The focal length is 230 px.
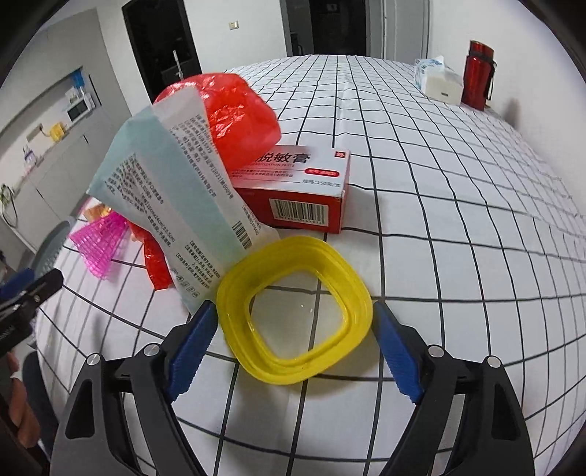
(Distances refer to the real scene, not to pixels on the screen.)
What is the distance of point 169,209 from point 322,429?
0.409 feet

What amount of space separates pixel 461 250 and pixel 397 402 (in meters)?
0.112

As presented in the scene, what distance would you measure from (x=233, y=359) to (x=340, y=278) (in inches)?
2.89

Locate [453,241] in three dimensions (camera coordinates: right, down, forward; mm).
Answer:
(117, -7, 136)

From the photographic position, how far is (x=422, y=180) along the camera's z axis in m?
0.174

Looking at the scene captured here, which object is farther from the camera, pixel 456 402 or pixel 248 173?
pixel 248 173

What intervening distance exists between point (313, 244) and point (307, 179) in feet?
0.129

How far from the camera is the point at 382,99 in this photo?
298 mm

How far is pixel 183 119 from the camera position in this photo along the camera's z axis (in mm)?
82

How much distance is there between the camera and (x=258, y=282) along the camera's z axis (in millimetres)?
128

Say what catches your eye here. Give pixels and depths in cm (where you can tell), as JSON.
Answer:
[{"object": "wipe pack", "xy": [176, 205], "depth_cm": 8.5}, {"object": "yellow ring", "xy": [295, 310]}, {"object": "tissue pack", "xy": [437, 78]}, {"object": "red bottle", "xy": [477, 75]}]

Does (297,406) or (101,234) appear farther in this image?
(101,234)

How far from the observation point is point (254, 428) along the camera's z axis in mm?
87

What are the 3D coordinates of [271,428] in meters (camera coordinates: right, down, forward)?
(-0.012, 0.089, 0.087)

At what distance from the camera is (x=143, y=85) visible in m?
1.671

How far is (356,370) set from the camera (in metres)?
0.101

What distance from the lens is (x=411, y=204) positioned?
15.8 centimetres

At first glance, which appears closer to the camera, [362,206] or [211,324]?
[211,324]
